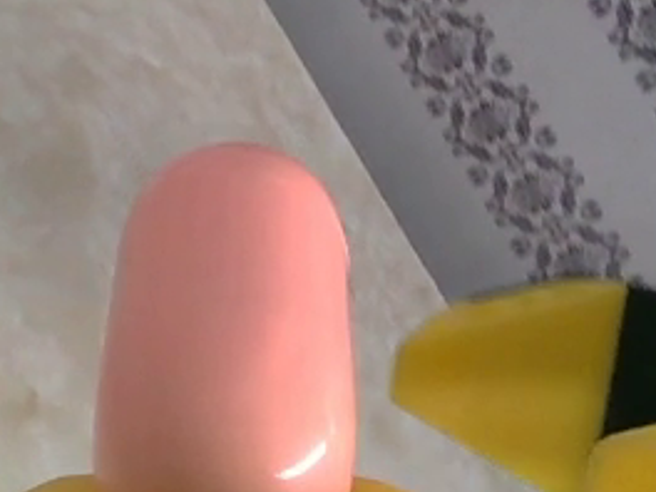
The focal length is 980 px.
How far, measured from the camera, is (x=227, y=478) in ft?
0.227

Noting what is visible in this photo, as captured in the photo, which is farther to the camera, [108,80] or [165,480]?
[108,80]

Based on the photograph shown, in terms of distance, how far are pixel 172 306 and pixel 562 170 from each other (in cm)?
65.8

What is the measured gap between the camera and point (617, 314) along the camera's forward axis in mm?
246

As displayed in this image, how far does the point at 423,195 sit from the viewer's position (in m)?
0.748

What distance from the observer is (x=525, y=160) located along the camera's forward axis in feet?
2.346

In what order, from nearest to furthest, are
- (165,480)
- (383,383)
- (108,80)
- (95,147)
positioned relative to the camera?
(165,480)
(95,147)
(108,80)
(383,383)

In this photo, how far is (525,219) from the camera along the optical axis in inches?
28.51

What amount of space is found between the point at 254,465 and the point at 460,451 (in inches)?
21.58

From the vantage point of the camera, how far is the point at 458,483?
579mm

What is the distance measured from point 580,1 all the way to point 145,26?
0.309 metres

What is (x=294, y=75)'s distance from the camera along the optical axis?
2.174 feet

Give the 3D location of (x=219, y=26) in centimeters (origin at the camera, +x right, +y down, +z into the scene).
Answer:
(-6.8, -13.9, 60.7)

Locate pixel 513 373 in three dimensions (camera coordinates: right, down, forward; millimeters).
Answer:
(43, 30, 240)

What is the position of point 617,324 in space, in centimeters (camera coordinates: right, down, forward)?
(6.9, 1.8, 24.7)

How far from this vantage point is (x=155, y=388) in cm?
7.1

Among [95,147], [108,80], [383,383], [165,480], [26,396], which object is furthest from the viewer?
[383,383]

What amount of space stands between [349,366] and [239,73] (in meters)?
0.534

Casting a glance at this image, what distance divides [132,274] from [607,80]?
644 mm

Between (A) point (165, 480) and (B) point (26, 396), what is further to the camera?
(B) point (26, 396)

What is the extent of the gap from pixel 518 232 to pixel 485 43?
138 millimetres

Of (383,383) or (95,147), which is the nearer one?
(95,147)

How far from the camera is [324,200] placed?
0.091 meters
